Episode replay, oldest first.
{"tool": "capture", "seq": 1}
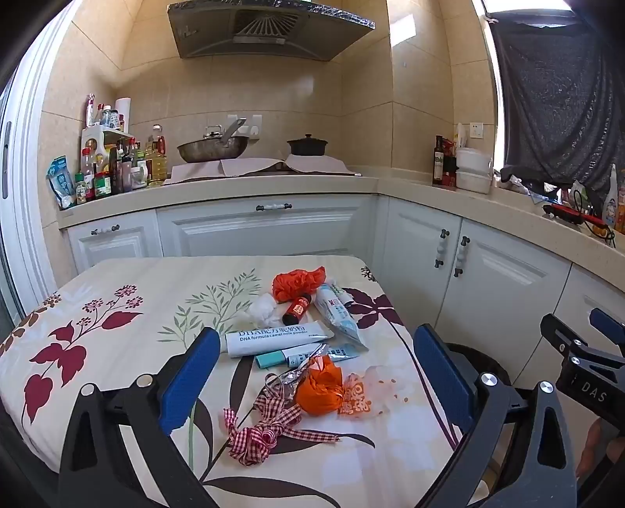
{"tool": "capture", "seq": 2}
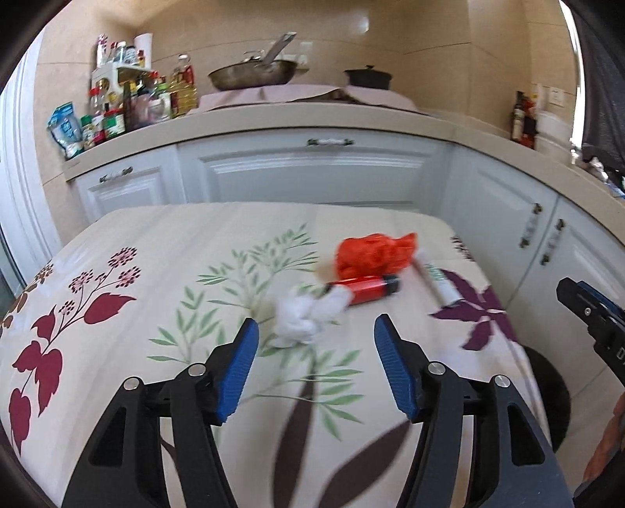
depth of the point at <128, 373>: 14 cm.
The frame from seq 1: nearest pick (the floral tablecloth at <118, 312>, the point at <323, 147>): The floral tablecloth at <118, 312>.
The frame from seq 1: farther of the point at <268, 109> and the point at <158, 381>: The point at <268, 109>.
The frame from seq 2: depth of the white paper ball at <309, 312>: 17 cm.
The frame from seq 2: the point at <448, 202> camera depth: 71 cm.
